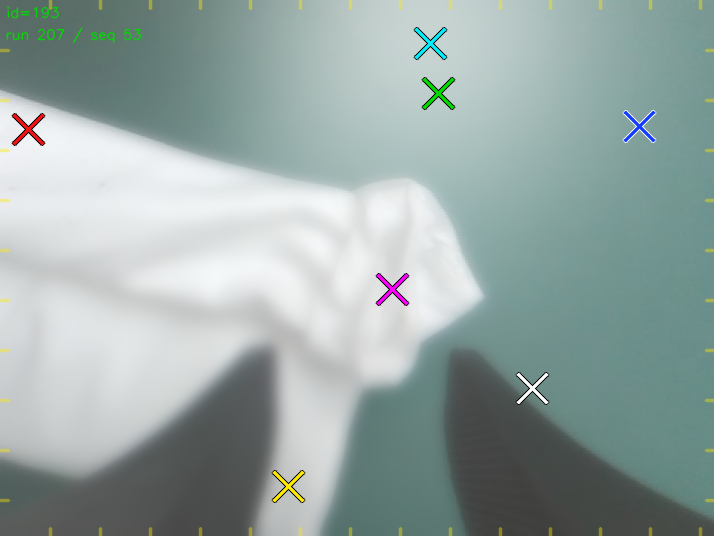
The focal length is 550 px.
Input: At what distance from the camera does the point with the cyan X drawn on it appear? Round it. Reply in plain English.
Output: From the lens, the point with the cyan X drawn on it is about 22 centimetres away.
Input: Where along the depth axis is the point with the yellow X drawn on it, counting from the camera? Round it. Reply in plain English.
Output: Along the camera's viewing axis, the point with the yellow X drawn on it is 21 centimetres out.
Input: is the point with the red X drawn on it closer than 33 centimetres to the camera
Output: Yes.
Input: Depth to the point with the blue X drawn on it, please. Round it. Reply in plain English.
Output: Relative to the camera, the point with the blue X drawn on it sits at a depth of 23 centimetres.
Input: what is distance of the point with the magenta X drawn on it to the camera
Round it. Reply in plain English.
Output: The camera is separated from the point with the magenta X drawn on it by 18 centimetres.
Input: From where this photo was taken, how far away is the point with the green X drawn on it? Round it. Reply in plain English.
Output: Along the camera's viewing axis, the point with the green X drawn on it is 22 centimetres out.
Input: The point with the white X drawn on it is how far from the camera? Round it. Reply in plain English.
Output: Relative to the camera, the point with the white X drawn on it sits at a depth of 22 centimetres.
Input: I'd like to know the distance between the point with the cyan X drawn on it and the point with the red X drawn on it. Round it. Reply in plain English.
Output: From the point with the cyan X drawn on it to the point with the red X drawn on it it is 15 centimetres.
